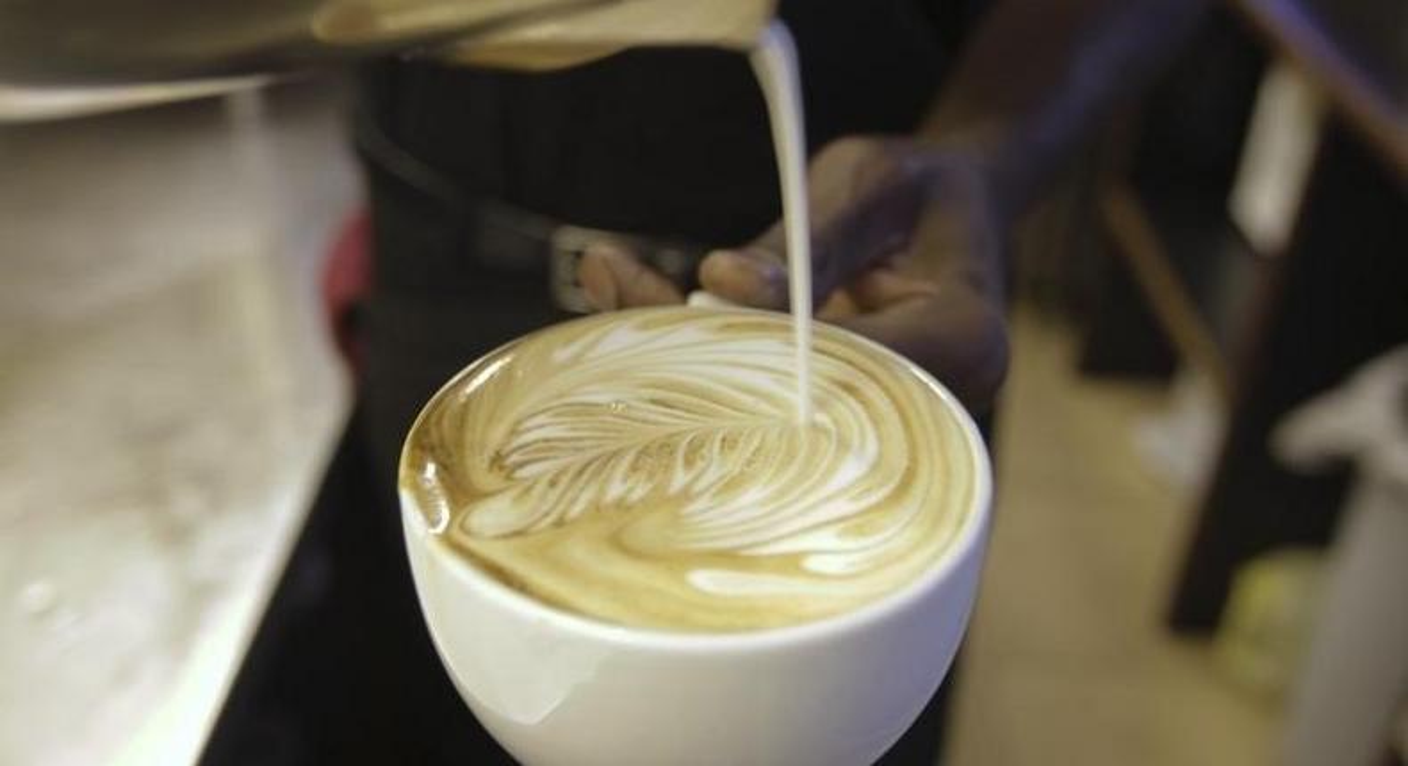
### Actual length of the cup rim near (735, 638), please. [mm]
About 105 millimeters

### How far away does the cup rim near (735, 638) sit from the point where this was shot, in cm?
About 38.4 centimeters

